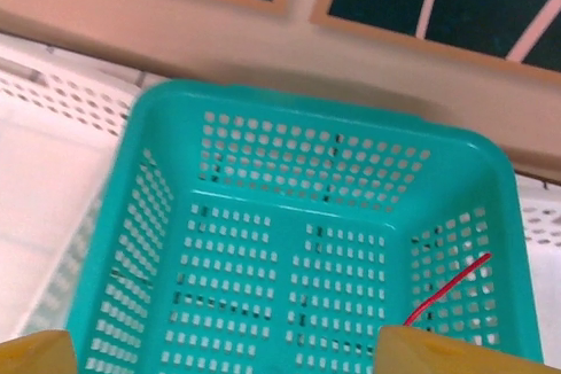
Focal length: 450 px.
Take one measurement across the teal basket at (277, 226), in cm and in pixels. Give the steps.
Actual size: about 26.5 cm
Opposite edges: (85, 267), (529, 275)
Size in the image = sqrt((529 - 85)^2 + (275 - 267)^2) = 444 px
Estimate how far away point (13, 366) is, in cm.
7.4
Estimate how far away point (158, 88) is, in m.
0.32
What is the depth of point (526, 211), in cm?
33.4
